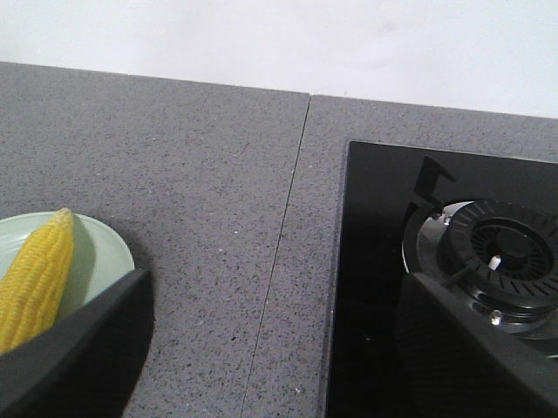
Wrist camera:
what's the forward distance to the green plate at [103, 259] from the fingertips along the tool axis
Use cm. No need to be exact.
~25 cm
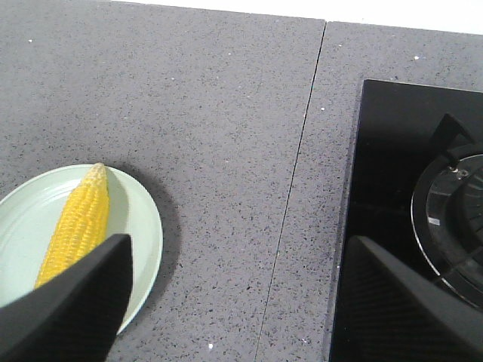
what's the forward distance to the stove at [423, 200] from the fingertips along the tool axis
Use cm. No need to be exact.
~23 cm
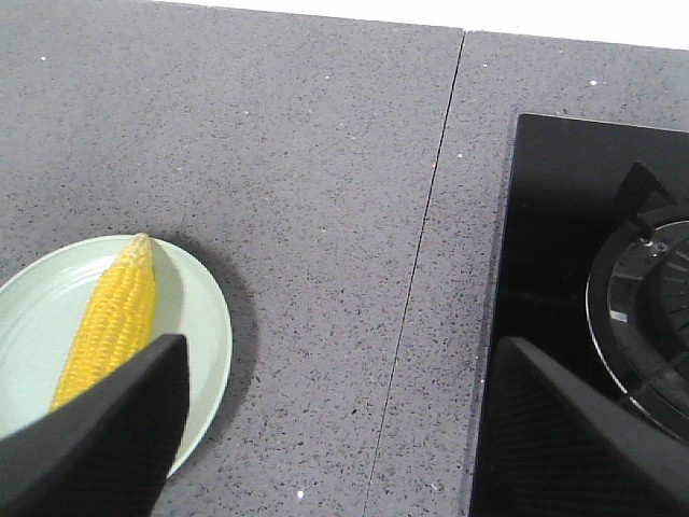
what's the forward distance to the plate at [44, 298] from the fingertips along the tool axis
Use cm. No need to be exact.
~26 cm
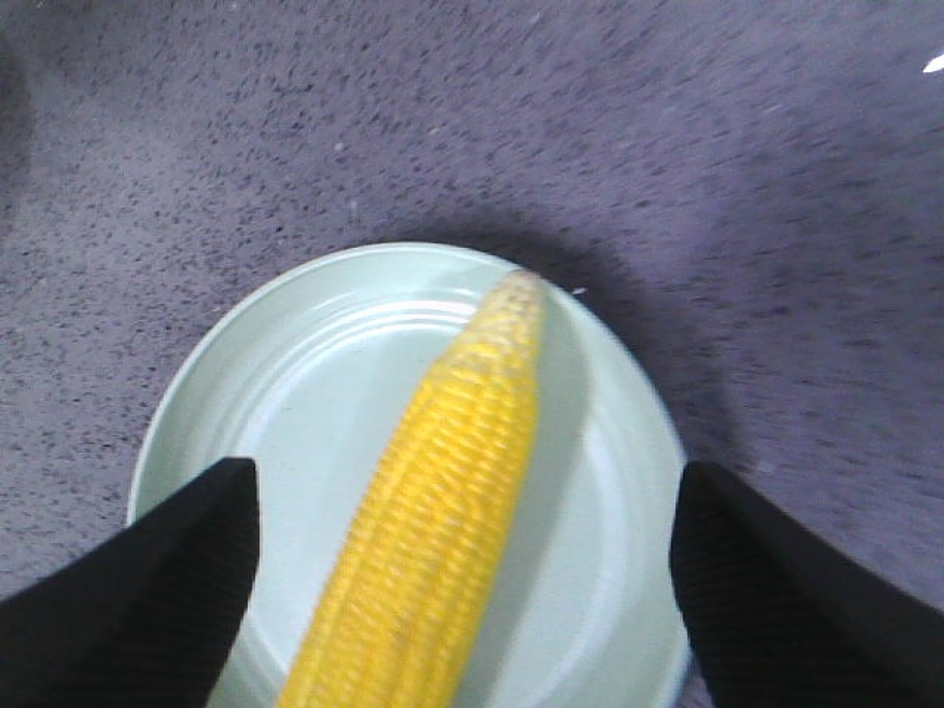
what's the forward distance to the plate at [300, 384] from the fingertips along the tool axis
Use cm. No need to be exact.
~15 cm
